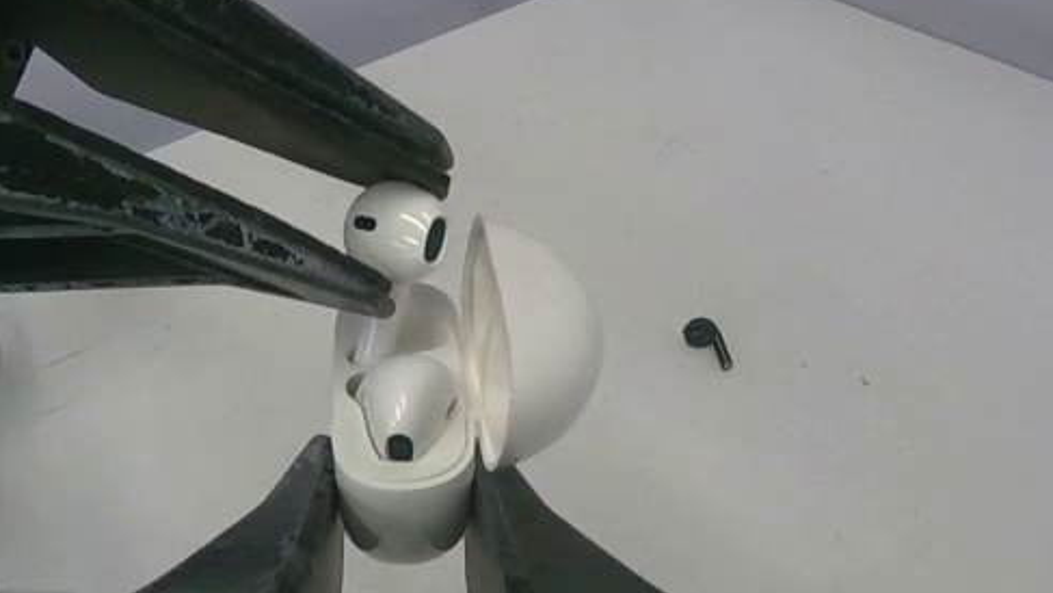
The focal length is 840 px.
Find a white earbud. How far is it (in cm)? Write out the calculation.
Location: (405, 394)
Opposite edges: (394, 358), (427, 448)
Size in pixels = sqrt((427 - 394)^2 + (448 - 358)^2) = 96 px
True size: about 1.4 cm
Depth = focal length * true size / size in pixels = 840 * 1.4 / 96 = 12.2 cm
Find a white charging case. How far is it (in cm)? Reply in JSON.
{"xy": [522, 349], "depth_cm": 11.2}
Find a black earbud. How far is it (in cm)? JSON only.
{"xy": [703, 334], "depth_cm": 43.2}
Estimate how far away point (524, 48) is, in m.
0.696
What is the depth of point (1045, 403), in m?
0.380
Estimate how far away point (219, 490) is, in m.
0.421
